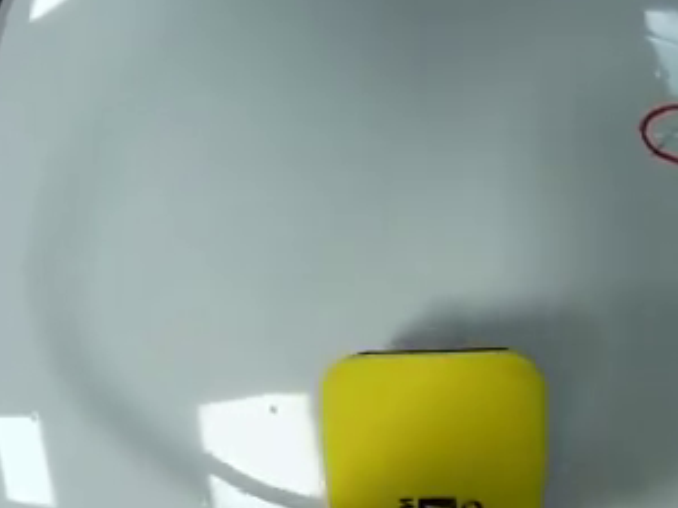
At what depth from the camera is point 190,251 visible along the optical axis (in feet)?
0.538

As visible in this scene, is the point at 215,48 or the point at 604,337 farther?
the point at 215,48

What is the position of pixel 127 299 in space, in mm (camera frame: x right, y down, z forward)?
(-81, 13, 168)

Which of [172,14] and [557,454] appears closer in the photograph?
[557,454]

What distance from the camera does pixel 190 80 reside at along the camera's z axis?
17.8cm

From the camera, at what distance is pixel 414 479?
85 mm

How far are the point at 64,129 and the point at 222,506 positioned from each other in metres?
0.178

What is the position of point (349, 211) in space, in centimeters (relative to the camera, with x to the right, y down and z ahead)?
(0.3, -1.4, 15.3)

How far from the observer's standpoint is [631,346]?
125 mm

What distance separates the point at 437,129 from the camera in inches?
5.94

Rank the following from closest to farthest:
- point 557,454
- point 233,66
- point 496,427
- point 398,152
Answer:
point 496,427, point 557,454, point 398,152, point 233,66

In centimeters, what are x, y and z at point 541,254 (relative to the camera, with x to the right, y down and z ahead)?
(6.1, -0.1, 13.7)

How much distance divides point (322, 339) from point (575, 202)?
91 millimetres

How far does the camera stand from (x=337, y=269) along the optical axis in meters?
0.150

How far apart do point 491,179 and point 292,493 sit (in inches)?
4.74

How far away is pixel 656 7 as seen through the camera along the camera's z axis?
5.58 inches

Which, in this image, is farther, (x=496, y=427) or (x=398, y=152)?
(x=398, y=152)

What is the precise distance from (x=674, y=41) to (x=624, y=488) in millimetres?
168

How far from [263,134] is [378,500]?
4.94 inches

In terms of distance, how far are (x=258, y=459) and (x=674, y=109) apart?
190mm

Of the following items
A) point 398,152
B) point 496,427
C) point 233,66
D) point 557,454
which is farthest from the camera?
point 233,66

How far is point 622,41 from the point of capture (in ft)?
0.467

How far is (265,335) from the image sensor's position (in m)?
0.153
